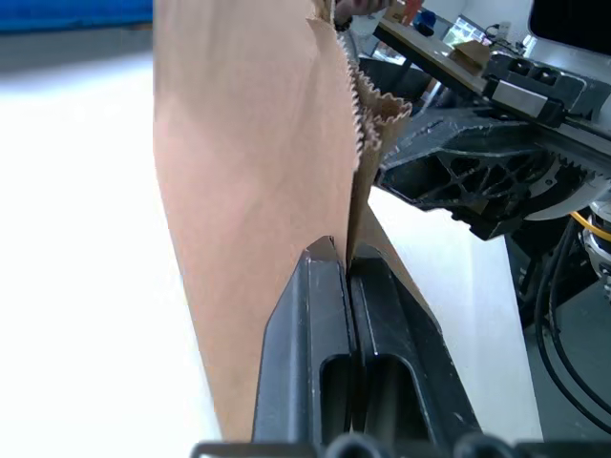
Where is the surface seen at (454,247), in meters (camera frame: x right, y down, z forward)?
(0.143, 0.018, 0.367)

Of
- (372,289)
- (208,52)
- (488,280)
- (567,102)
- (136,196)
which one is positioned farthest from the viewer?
(488,280)

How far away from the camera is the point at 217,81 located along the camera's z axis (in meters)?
0.162

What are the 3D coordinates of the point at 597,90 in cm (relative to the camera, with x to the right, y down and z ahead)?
(9.3, -4.5, 12.1)

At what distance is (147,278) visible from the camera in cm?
19.9

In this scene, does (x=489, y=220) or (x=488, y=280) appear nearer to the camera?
(x=489, y=220)

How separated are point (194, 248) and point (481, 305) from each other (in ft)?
0.810

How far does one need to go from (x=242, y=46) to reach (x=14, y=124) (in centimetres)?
18.4

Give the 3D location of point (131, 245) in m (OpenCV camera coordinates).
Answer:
(-0.097, 0.009, 0.209)

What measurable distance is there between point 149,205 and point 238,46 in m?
0.130

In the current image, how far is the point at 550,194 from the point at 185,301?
0.172 meters

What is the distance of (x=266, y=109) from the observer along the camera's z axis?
0.125 m

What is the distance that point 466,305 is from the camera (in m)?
0.309

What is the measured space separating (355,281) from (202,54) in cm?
14.8

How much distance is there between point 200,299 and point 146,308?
0.115 ft

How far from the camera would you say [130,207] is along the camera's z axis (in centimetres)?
22.8

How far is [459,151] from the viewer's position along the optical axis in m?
0.105

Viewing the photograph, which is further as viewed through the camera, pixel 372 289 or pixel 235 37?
pixel 235 37

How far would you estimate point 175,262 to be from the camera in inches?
8.32

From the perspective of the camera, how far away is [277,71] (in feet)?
0.386

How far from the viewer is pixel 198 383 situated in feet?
0.559

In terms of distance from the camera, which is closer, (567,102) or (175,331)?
(567,102)

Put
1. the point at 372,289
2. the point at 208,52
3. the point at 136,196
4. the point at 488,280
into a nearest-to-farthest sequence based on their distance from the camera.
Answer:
the point at 372,289
the point at 208,52
the point at 136,196
the point at 488,280
